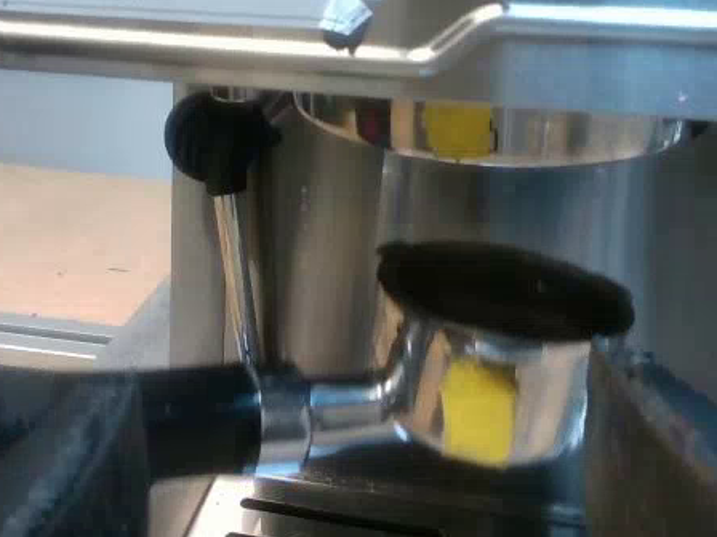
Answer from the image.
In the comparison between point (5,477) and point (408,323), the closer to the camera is point (5,477).
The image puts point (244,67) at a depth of 16.7 cm.
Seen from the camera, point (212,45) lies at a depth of 16.5 cm.
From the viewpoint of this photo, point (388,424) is 22.6 cm away.
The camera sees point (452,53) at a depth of 16.0 cm.
